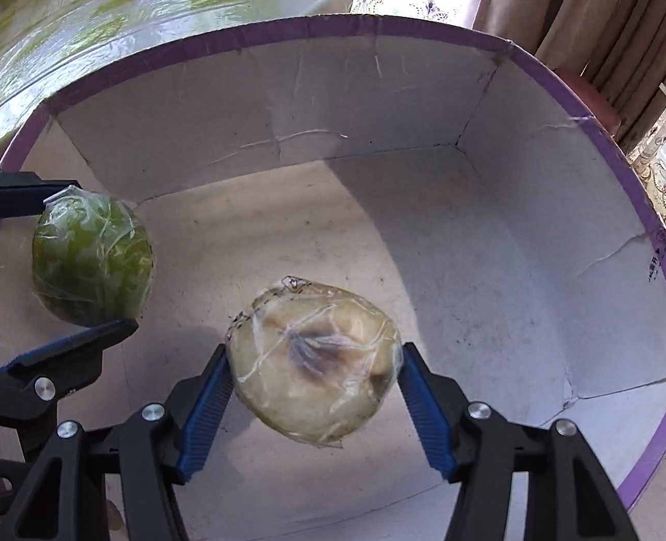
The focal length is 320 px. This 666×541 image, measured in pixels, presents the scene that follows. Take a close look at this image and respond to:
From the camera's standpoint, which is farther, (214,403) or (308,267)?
(308,267)

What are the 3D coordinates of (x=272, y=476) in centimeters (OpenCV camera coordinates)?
(-3.2, 11.3, 14.5)

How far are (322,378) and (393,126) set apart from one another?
0.194 m

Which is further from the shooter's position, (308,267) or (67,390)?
(308,267)

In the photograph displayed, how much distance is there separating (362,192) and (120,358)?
0.652 feet

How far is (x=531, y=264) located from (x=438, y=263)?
81mm

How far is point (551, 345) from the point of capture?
0.187 metres

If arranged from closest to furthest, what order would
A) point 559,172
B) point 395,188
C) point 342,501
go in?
point 342,501
point 559,172
point 395,188

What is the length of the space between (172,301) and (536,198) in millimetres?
259

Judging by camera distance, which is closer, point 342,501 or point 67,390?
point 67,390

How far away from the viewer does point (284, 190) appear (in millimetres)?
217

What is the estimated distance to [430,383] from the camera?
3.56 inches

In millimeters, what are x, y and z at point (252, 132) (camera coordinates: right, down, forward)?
(-52, -90, 188)

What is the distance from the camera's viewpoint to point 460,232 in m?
0.217

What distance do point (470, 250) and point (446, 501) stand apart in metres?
0.169

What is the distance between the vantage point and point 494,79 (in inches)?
7.12

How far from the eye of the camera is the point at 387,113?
8.06 inches

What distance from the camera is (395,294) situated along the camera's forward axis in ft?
0.637

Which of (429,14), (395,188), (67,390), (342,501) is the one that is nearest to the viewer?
(67,390)

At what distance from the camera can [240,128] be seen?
0.180 meters

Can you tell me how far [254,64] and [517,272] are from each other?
0.222 m

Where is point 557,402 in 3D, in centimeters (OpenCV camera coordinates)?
(16.2, 9.4, 17.0)

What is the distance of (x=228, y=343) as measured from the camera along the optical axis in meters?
0.111
